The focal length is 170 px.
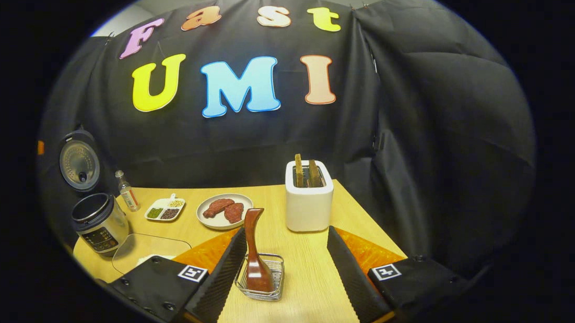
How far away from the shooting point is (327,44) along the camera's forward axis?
725 mm

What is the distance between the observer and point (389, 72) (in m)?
0.652

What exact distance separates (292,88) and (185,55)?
2.008 ft

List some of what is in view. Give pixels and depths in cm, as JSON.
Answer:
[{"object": "chopstick holder", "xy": [278, 274], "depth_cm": 23.8}]

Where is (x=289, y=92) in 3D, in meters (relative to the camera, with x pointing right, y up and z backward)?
(0.009, 0.390, -0.767)

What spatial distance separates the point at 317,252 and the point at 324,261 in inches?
1.39

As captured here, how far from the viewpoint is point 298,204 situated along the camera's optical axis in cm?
41.0

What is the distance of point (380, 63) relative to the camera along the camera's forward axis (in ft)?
2.260

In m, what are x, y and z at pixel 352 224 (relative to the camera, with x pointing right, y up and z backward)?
(0.204, -0.221, -0.457)

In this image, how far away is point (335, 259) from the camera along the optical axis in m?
0.111

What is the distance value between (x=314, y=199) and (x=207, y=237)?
0.345 meters

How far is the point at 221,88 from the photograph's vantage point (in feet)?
2.210

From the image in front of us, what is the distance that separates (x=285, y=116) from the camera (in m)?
0.801

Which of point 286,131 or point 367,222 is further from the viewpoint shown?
point 286,131

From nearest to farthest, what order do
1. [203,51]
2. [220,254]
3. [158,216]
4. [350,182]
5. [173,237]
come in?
[220,254] < [173,237] < [158,216] < [203,51] < [350,182]

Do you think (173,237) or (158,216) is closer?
(173,237)

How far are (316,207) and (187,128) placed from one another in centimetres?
69.7

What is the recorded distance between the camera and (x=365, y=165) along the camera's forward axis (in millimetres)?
890
